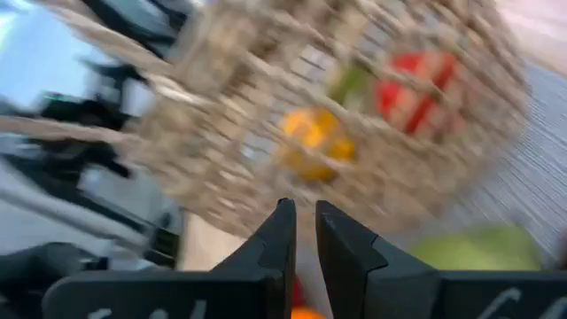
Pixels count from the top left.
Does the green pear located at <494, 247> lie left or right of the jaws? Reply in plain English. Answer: The lateral correction needed for the green pear located at <494, 247> is to the right.
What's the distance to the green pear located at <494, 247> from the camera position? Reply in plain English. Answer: The distance between the camera and the green pear located at <494, 247> comes out to 0.153 m.
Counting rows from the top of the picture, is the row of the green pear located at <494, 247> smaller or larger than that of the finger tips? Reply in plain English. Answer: The row number is larger for the green pear located at <494, 247>.
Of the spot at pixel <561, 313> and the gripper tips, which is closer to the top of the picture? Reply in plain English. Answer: The gripper tips are nearer the top of the picture than the spot at pixel <561, 313>.
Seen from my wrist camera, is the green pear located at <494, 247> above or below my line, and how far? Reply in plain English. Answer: The up/down offset of the green pear located at <494, 247> from the tool axis, in the tool frame, is 0.042 m down.
